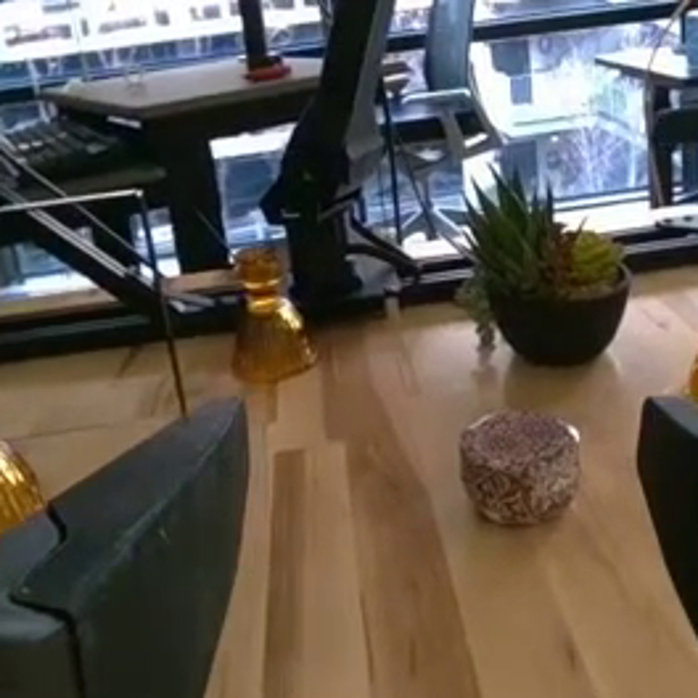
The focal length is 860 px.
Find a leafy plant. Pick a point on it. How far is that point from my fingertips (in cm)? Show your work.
Where the fingertips would meet: at (461, 427), depth ≈ 10.9 cm
Leafy plant: at (540, 263), depth ≈ 58.7 cm
Forward = object depth − fingertip depth = 58.7 − 10.9 = 47.8 cm
Right of the fingertips ≈ 10.0 cm
Down from the fingertips ≈ -3.1 cm
Total distance = √(forward² + right² + down²) = √(47.8² + 10.0² + (-3.1)²) = 48.9 cm
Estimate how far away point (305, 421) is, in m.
0.57
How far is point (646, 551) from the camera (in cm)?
40.9
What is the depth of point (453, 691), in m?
0.34
